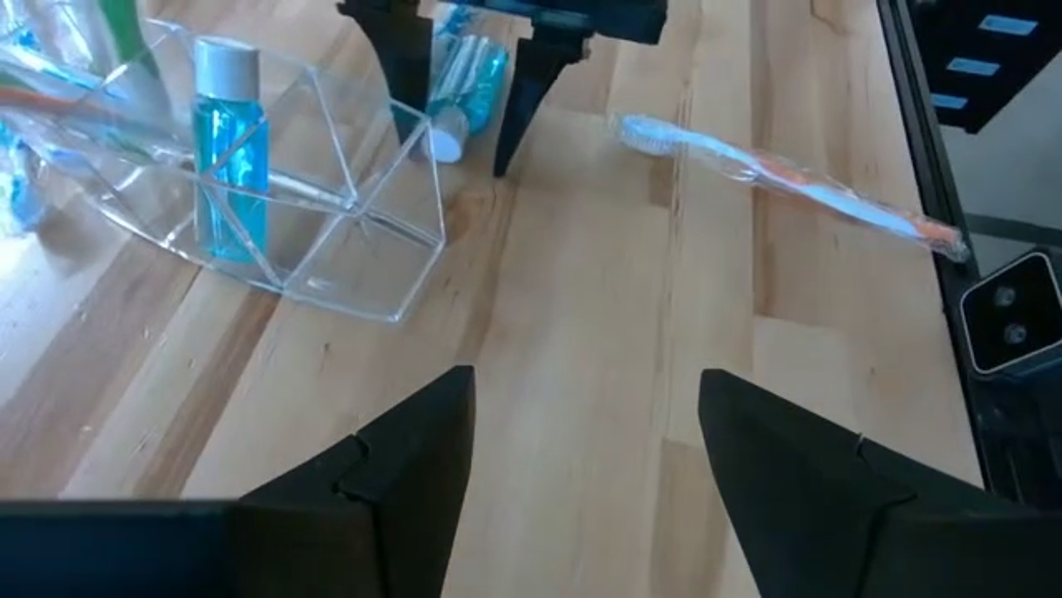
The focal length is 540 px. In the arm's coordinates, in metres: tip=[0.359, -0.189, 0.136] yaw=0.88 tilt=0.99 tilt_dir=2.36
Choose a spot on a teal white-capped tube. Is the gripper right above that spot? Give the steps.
Teal white-capped tube: pixel (226, 140)
Where the gripper would land: (518, 537)
Error right in the picture ≈ -0.133 m
Error up in the picture ≈ 0.138 m
Picture right, in the arm's axes = (cos(yaw), sin(yaw)) = (cos(0.88), sin(0.88)) = (0.637, 0.771)
Picture up, in the arm's axes = (-sin(yaw), cos(yaw)) = (-0.771, 0.637)
Move = error right × picture right + error up × picture up = -0.133 × (0.637, 0.771) + 0.138 × (-0.771, 0.637) = (-0.191, -0.015) m
Target = tip + move = (0.359, -0.189) + (-0.191, -0.015) = (0.168, -0.204) m
Length of the move = √((-0.191)² + (-0.015)²) = 0.192 m
Lined up (within 0.02 m)? 0.192 ≥ 0.02, so no
